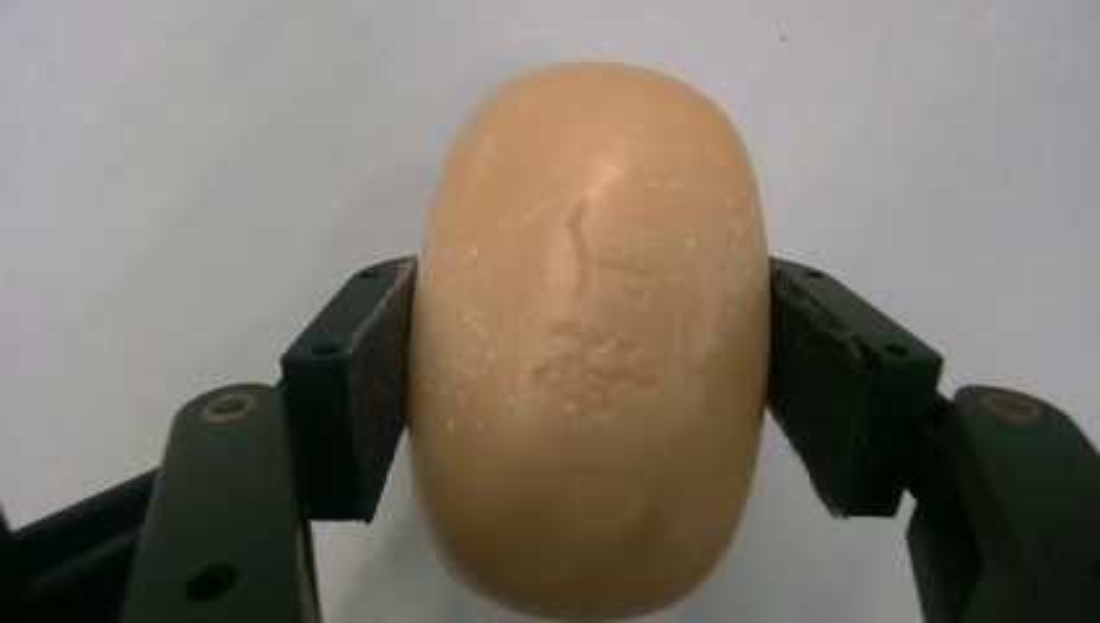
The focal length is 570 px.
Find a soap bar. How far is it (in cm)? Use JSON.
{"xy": [590, 343], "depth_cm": 7.9}
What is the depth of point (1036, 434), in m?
0.07
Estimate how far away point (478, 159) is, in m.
0.09
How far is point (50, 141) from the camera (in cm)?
13.8
